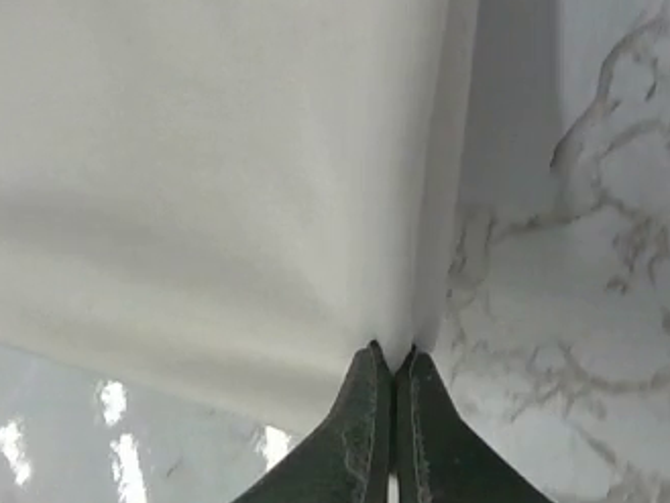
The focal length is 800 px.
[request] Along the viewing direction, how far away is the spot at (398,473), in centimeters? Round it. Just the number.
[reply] 9
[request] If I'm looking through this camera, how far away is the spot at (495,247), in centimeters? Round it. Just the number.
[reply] 16
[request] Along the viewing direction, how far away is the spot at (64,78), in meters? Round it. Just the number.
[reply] 0.20
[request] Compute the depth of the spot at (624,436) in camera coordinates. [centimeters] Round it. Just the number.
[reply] 16
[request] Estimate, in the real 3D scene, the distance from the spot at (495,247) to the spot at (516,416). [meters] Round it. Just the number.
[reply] 0.04
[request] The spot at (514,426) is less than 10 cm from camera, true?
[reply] No
